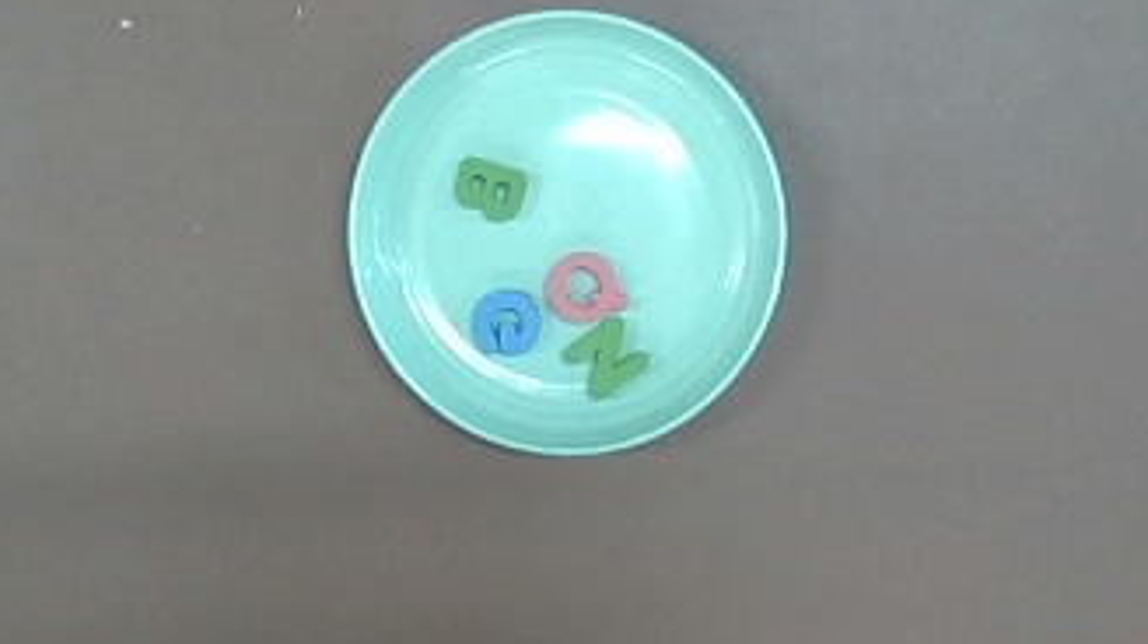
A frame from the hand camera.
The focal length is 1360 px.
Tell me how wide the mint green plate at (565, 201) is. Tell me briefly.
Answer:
The mint green plate at (565, 201) measures 0.197 meters across.
